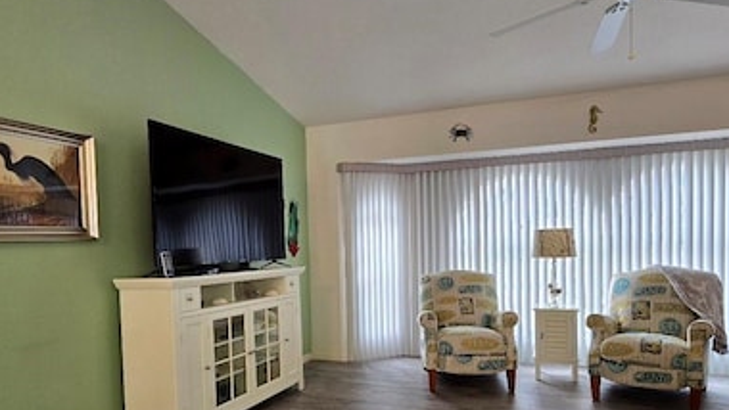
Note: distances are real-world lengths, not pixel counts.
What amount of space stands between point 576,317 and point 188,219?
3243 millimetres

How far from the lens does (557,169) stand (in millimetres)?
5081

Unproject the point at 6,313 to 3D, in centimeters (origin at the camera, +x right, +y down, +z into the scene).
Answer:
(-178, 54, 249)

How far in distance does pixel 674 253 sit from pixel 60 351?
484 cm

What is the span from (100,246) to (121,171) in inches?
19.8

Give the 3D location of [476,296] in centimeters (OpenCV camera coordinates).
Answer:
(100, 83, 462)

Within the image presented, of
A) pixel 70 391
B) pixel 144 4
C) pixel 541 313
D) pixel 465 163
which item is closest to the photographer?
pixel 70 391

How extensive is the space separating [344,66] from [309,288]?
227 cm

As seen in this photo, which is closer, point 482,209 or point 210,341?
point 210,341

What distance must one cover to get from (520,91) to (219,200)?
2.71 metres

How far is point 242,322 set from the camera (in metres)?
3.50

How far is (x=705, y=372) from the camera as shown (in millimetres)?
3542

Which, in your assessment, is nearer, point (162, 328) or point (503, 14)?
point (162, 328)

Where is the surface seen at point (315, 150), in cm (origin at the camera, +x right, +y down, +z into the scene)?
(-52, -55, 548)

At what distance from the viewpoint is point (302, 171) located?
5.43 m

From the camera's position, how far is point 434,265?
17.9 ft

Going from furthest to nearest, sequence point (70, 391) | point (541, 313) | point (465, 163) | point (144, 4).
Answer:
point (465, 163), point (541, 313), point (144, 4), point (70, 391)

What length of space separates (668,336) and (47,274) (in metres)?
4.29

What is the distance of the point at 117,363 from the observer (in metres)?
3.06

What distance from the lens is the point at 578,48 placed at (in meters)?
3.97

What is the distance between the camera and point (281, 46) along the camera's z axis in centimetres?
420

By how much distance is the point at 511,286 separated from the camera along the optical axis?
519 cm

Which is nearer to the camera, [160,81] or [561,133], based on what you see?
[160,81]
